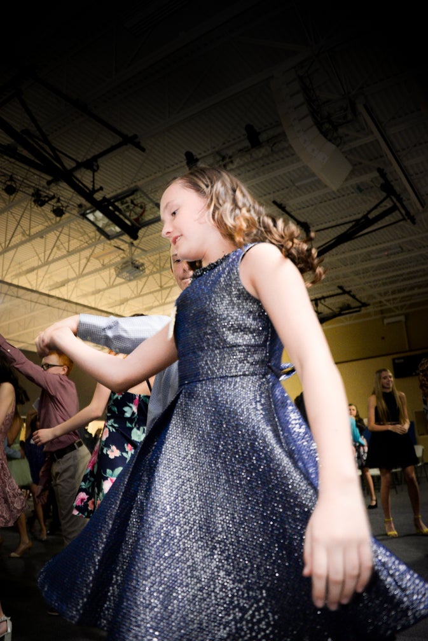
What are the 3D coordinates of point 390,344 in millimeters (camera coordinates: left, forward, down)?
(-6049, 17703, 838)

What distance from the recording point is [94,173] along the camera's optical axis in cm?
906

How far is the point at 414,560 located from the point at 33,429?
3.88m

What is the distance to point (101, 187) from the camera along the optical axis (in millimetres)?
8453

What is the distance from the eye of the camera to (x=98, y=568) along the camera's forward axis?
73 centimetres

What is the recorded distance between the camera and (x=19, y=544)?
4.80 metres

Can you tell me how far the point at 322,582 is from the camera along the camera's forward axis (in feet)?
1.81

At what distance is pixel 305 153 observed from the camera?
279 inches

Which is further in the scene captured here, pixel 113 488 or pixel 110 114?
pixel 110 114

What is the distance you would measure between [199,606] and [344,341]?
18591mm

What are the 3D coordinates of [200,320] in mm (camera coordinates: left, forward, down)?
(24, 875, -1)

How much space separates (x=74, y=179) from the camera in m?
8.23

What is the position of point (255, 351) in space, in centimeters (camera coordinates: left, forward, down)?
(-7, 82, 5)

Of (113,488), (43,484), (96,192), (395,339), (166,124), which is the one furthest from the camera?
(395,339)

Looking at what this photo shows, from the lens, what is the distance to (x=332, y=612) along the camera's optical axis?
0.61 m

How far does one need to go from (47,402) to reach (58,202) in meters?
7.67

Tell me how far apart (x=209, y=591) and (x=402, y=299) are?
18119mm

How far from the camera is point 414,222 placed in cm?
1120

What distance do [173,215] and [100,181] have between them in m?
9.57

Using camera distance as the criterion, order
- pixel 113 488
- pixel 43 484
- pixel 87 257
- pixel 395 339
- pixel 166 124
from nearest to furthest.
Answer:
pixel 113 488
pixel 43 484
pixel 166 124
pixel 87 257
pixel 395 339

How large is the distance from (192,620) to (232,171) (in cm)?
961

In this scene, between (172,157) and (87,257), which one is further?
(87,257)

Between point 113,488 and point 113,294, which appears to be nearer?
point 113,488
